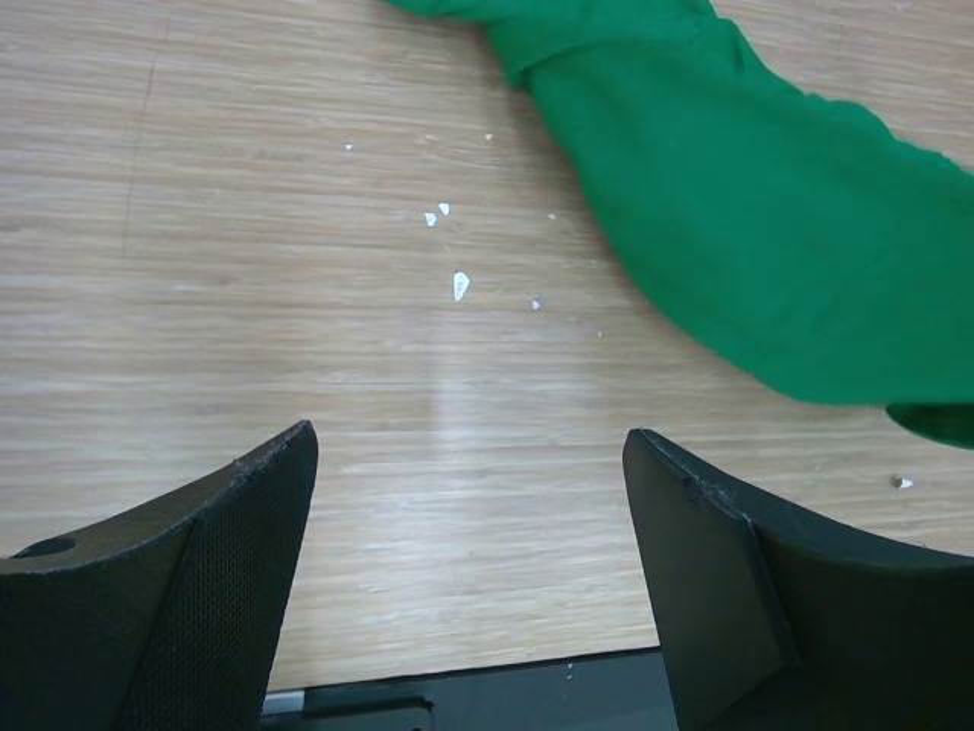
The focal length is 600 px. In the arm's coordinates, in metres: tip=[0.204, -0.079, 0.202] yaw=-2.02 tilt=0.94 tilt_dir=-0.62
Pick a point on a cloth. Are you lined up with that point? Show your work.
Cloth: pixel (802, 239)
Where the gripper would land if lowered straight down: (398, 417)
Error right in the picture ≈ 0.194 m
Error up in the picture ≈ 0.090 m
Picture right, in the arm's axes = (cos(yaw), sin(yaw)) = (cos(-2.02), sin(-2.02)) = (-0.434, -0.901)
Picture up, in the arm's axes = (-sin(yaw), cos(yaw)) = (0.901, -0.434)
Move = error right · picture right + error up · picture up = 0.194 · (-0.434, -0.901) + 0.090 · (0.901, -0.434) = (-0.003, -0.214) m
Target = tip + move = (0.204, -0.079) + (-0.003, -0.214) = (0.201, -0.293) m
Length of the move = √((-0.003)² + (-0.214)²) = 0.214 m
Lined up (within 0.02 m)? 0.214 ≥ 0.02, so no
